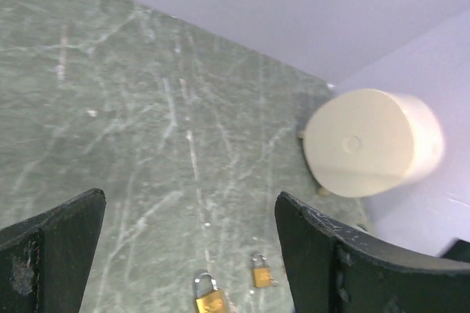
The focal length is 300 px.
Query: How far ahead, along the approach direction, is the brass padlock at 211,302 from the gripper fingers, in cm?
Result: I'd say 3.5 cm.
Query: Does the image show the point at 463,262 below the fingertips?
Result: Yes.
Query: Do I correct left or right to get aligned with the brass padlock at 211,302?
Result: From what I can see, right.
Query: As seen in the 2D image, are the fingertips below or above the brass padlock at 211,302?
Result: In the 2D image, the fingertips are above the brass padlock at 211,302.
